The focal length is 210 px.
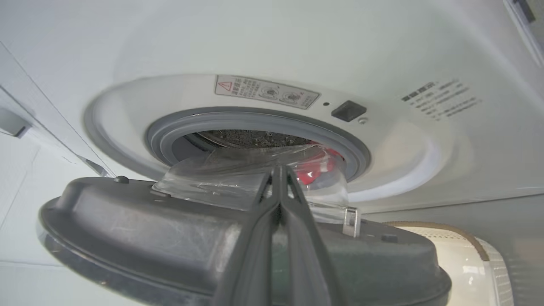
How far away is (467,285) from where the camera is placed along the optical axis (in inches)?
14.69

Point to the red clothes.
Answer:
(316, 168)

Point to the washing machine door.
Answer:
(148,238)

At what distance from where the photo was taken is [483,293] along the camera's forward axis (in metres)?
0.351
